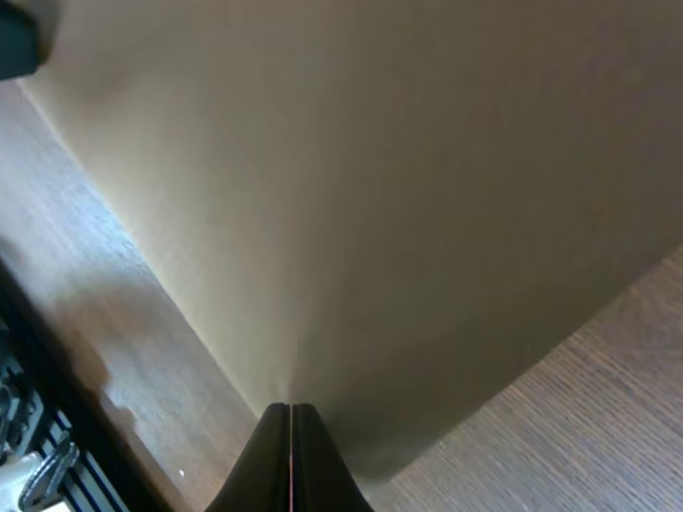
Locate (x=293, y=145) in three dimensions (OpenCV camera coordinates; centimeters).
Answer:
(-1.3, -3.0, 12.4)

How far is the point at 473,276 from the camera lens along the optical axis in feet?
0.411

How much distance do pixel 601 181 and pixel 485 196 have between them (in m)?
0.030

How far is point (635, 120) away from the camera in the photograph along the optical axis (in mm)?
126

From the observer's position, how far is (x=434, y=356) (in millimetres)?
126

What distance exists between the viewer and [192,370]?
28.0 cm

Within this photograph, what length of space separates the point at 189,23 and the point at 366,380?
0.368 ft

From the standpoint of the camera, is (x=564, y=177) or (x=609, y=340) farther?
(x=609, y=340)

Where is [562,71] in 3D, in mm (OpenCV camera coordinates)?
(56, -47, 124)

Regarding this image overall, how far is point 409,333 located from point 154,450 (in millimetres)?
254

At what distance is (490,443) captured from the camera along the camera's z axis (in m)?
0.203

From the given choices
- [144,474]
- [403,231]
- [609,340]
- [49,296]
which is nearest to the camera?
[403,231]

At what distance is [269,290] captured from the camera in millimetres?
125

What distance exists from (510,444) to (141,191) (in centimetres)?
17.6

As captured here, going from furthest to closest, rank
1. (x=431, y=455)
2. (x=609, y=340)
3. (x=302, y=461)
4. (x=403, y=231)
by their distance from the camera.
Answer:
(x=431, y=455) → (x=609, y=340) → (x=403, y=231) → (x=302, y=461)

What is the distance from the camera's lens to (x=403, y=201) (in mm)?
123

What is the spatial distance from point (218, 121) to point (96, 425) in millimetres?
297

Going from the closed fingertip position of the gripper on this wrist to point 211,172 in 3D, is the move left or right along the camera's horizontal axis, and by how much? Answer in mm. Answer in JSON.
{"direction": "left", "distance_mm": 27}

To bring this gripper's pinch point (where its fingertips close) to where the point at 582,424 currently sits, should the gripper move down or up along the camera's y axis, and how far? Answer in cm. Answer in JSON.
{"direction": "down", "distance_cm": 3.1}

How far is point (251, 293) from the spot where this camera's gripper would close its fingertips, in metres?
0.042

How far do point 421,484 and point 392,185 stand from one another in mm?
159

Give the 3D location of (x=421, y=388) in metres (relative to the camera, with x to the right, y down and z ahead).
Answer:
(0.021, 0.035, 0.126)

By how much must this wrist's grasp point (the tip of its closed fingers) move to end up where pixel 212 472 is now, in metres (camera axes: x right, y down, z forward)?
(-0.069, 0.100, 0.183)

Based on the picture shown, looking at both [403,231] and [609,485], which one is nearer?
[403,231]

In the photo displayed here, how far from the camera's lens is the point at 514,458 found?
0.200m

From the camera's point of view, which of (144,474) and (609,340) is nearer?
(609,340)

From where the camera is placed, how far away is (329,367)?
0.397ft
